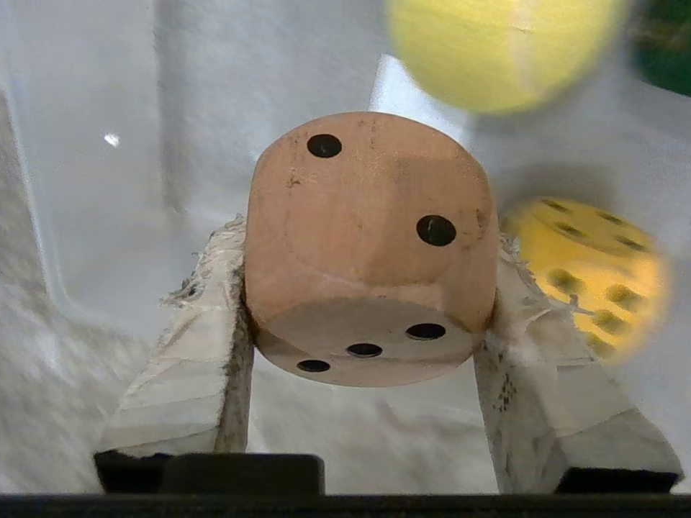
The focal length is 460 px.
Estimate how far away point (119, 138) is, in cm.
24.0
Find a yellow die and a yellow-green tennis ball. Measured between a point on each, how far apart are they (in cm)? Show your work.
Yellow die: pixel (597, 265), depth ≈ 16.1 cm
Yellow-green tennis ball: pixel (491, 52), depth ≈ 13.5 cm
Difference across the image ≈ 7.8 cm
Depth difference = 16.1 - 13.5 = 2.6 cm
Total distance = √(difference across the image² + depth difference²) = √(7.8² + 2.6²) = 8.2 cm
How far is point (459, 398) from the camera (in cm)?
26.5
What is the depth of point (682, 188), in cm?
18.6
